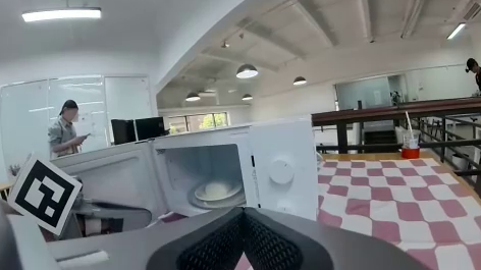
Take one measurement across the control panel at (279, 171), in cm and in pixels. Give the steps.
Actual size ≈ 9.2 cm
Edges: (257, 175), (316, 167)
Size in the image = √((316 - 257)² + (175 - 167)²) = 60 px
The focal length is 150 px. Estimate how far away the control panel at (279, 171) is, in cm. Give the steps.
Depth = focal length · actual size / size in the image = 150 · 9.2 / 60 = 23.0 cm
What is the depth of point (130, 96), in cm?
250.3
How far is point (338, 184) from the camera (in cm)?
46.2
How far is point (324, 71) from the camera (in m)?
4.542
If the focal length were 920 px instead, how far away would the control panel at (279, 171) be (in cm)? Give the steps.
Depth = focal length · actual size / size in the image = 920 · 9.2 / 60 = 141.1 cm
